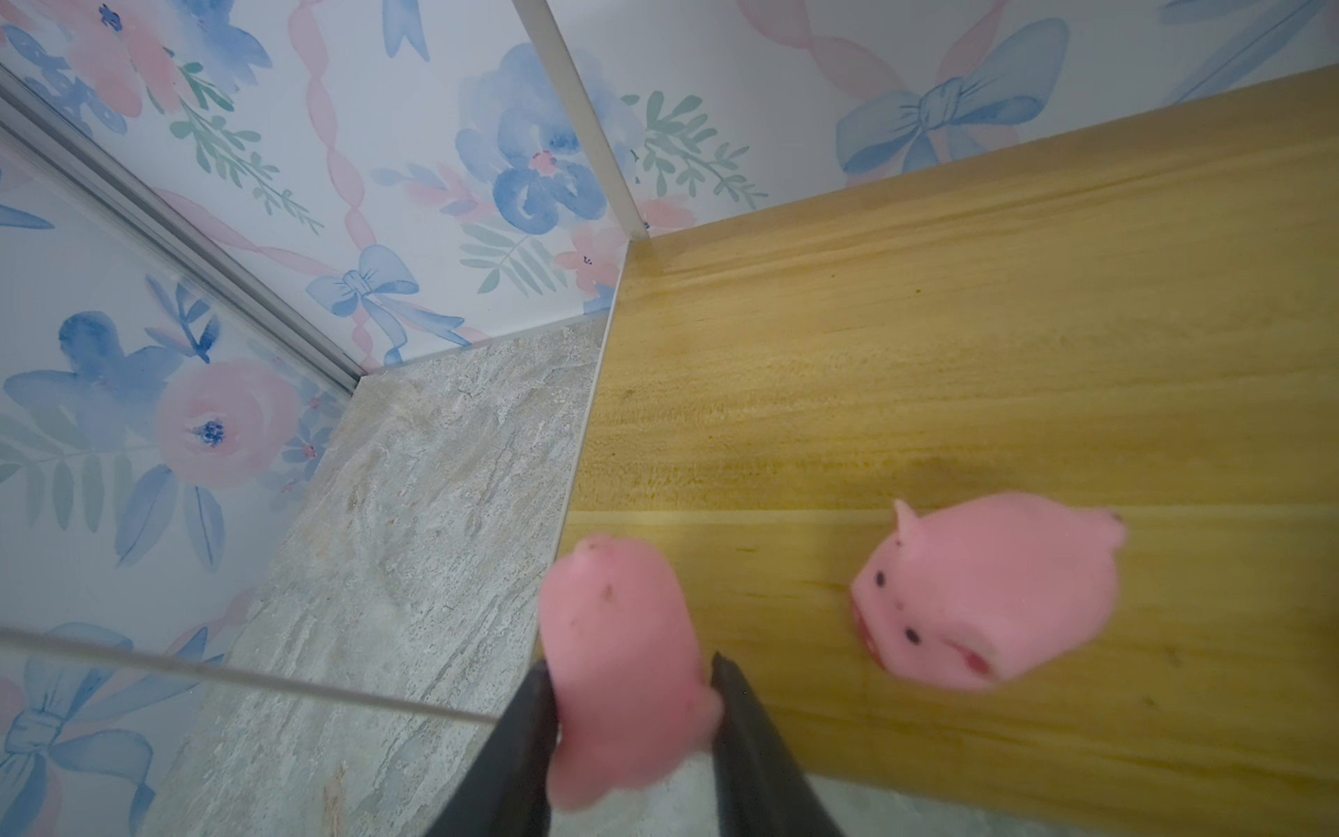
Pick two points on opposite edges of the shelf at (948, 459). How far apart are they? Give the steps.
Physical size ≈ 19.0 cm
Opposite edges: (948, 168), (948, 798)
Size in pixels = 798 − 168 = 630 px
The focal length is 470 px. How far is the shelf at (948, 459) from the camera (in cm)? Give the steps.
Distance from the camera = focal length × physical size / size in pixels = 470 × 19.0 / 630 = 14.2 cm
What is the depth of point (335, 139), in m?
0.406
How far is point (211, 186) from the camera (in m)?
0.450
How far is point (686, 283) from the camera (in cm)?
20.6
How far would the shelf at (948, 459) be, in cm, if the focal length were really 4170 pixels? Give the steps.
Distance from the camera = focal length × physical size / size in pixels = 4170 × 19.0 / 630 = 125.8 cm
